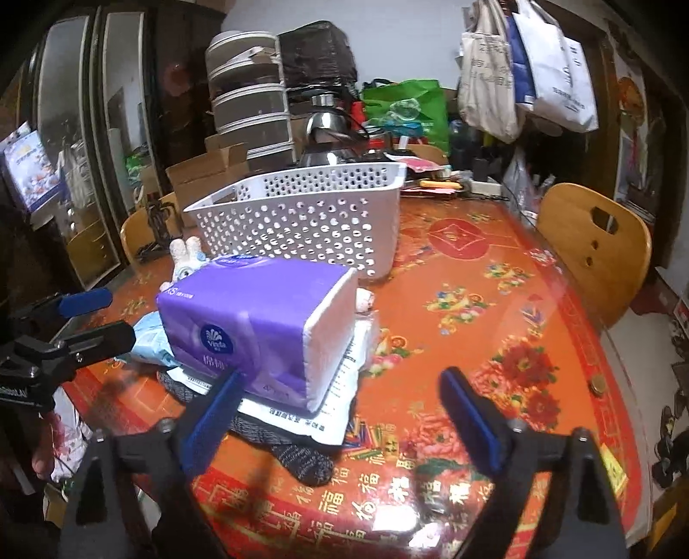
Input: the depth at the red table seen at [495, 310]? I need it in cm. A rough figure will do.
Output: Approximately 26cm.
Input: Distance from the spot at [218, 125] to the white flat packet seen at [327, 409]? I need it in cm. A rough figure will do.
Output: My estimate is 85cm.
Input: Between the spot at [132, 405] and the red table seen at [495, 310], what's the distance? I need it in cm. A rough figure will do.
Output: Best guess: 42cm.
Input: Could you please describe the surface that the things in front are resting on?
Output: They are on a shiny red-orange table decorated with flowers and gold Chinese characters.
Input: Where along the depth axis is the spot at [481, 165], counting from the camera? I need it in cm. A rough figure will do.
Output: I'd say 61cm.
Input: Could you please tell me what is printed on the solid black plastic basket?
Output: The basket is white with holes.
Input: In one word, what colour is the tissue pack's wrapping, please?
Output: Purple
